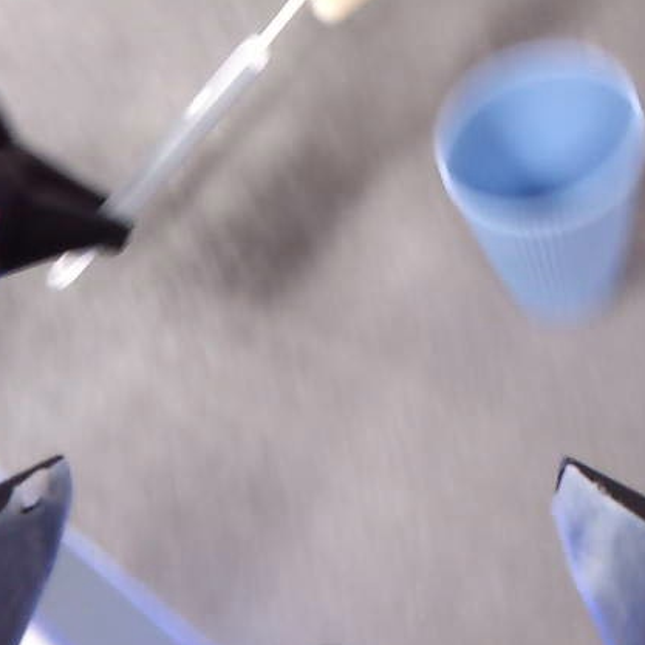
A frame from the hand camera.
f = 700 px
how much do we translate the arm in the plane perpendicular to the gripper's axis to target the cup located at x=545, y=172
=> Right by 4.3 inches, then up by 1.1 inches
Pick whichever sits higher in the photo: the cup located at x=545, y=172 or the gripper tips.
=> The cup located at x=545, y=172
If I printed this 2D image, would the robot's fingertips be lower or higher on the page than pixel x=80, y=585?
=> Higher
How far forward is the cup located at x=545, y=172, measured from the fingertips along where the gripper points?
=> Approx. 8.7 inches
